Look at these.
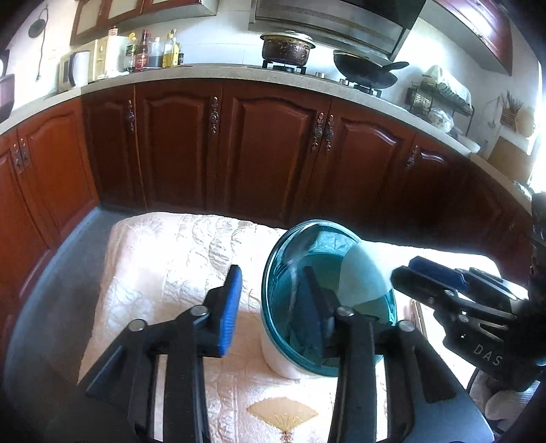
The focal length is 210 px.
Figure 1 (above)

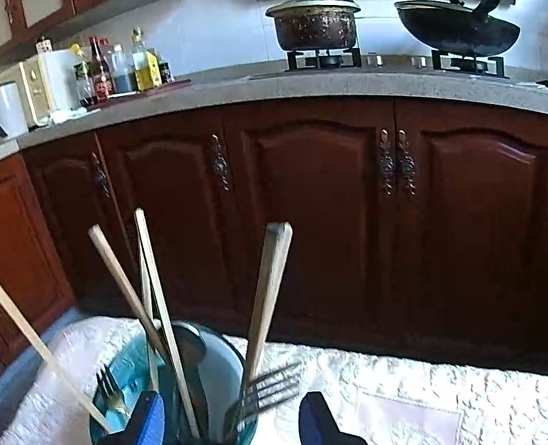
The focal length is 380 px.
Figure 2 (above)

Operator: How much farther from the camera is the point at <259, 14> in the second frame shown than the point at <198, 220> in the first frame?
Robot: 997 millimeters
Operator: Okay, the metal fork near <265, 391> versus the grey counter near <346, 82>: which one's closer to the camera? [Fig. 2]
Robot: the metal fork
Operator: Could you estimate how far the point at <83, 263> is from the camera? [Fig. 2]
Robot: 1298 millimeters
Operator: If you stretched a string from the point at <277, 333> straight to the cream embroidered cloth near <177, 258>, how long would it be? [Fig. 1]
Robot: 176 millimeters
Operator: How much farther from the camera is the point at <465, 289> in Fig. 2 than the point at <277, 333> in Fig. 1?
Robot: 755 millimeters
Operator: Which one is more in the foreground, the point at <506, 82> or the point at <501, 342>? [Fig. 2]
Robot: the point at <506, 82>
